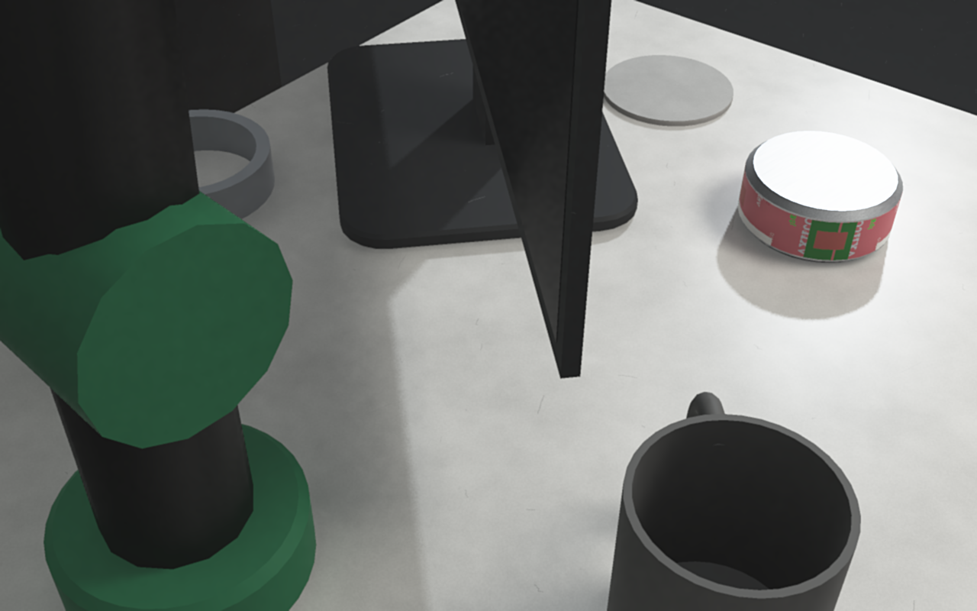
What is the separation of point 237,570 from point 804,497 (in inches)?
8.21

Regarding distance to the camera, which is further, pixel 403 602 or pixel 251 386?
pixel 403 602

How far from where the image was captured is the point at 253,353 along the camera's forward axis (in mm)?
368

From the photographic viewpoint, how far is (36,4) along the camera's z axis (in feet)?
0.913

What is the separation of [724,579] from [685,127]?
346 mm

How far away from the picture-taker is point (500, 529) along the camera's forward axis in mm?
477

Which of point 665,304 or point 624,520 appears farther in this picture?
point 665,304

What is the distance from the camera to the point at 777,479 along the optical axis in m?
0.416

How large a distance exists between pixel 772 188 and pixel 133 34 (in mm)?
396

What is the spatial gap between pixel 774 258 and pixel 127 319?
394 mm

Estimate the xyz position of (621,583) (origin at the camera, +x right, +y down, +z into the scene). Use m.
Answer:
(0.046, 0.096, 0.393)

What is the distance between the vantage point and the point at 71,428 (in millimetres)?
379

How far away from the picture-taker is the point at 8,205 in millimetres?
320

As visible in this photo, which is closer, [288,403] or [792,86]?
[288,403]

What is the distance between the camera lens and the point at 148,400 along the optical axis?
34.3cm

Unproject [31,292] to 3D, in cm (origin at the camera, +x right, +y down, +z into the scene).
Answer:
(-13.2, -0.4, 32.8)

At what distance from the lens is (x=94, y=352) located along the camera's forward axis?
31.8 cm
